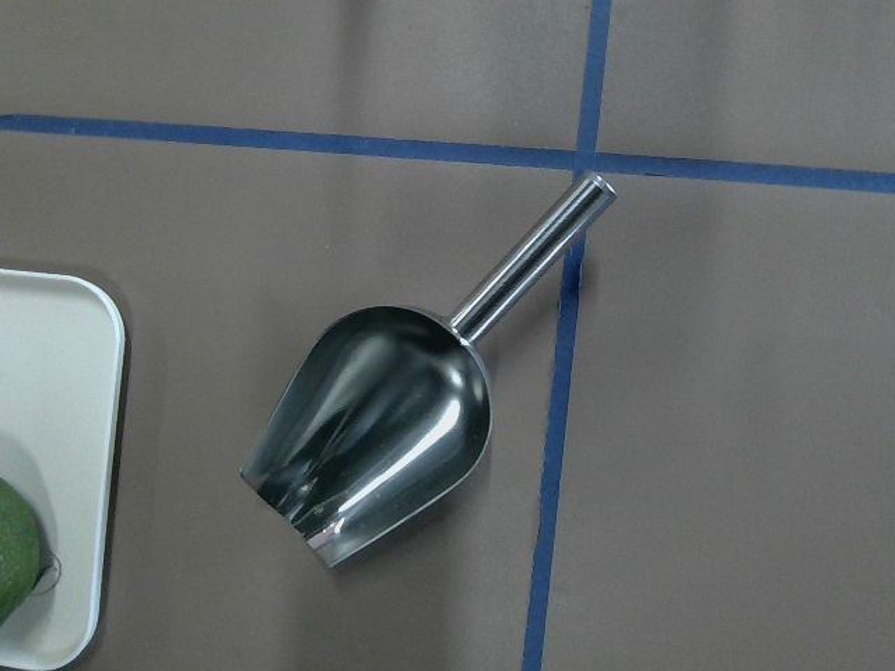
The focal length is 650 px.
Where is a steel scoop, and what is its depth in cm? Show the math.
Position in the image: (381, 425)
Opposite edges: (283, 514), (612, 191)
Size in pixels = sqrt((612 - 283)^2 + (514 - 191)^2) = 461 px
True size: about 23.3 cm
Depth = focal length * true size / size in pixels = 650 * 23.3 / 461 = 32.9 cm
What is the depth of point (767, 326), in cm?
32.8
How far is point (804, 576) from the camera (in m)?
0.33
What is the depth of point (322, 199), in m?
0.35
